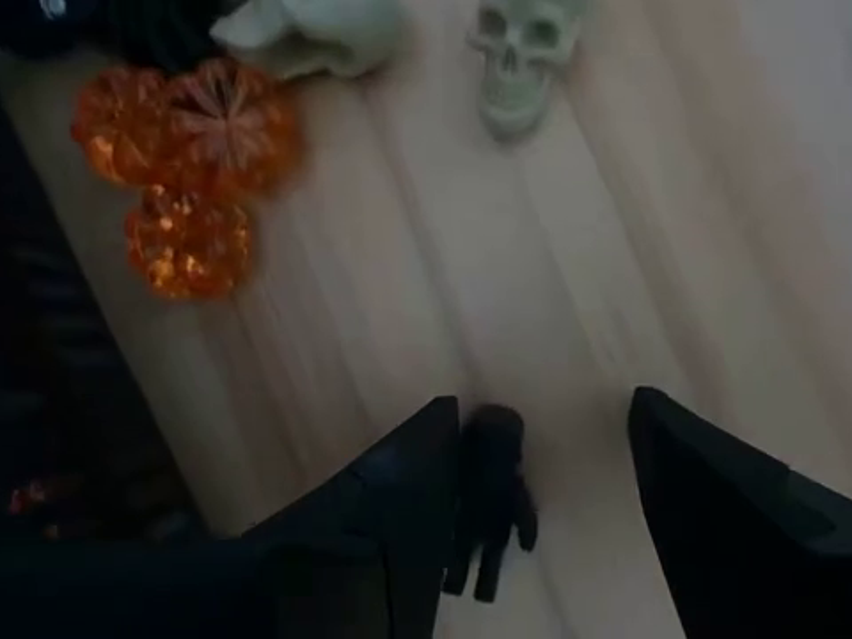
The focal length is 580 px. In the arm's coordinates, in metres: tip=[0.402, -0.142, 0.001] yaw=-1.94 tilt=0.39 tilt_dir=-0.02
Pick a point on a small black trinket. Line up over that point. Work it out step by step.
Small black trinket: at (492, 497)
Going straight down, the gripper lands at: (544, 421)
Offset right in the image ≈ -0.009 m
Offset up in the image ≈ -0.014 m
Image right, in the arm's axes = (cos(yaw), sin(yaw)) = (cos(-1.94), sin(-1.94)) = (-0.361, -0.933)
Image up, in the arm's axes = (-sin(yaw), cos(yaw)) = (0.933, -0.361)
Move = offset right × image right + offset up × image up = -0.009 × (-0.361, -0.933) + (-0.014) × (0.933, -0.361) = (-0.010, 0.013) m
New position = tip + move = (0.402, -0.142) + (-0.010, 0.013) = (0.392, -0.129) m
Distance to move = √((-0.010)² + 0.013²) = 0.016 m
Lined up to begin with (within 0.02 m)? 0.016 < 0.02, so yes
